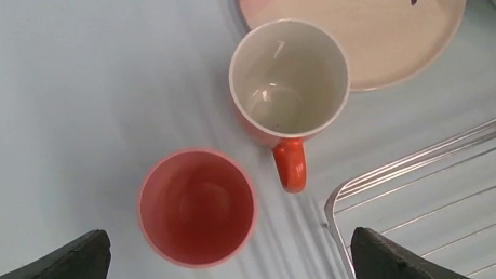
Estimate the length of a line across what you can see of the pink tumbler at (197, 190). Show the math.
Physical span ~ 7.7 cm
Endpoints: (197, 149), (197, 266)
Apparent span = 266 - 149 = 117 px
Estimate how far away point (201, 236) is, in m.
0.368
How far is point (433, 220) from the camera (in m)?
0.376
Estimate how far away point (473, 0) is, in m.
0.390
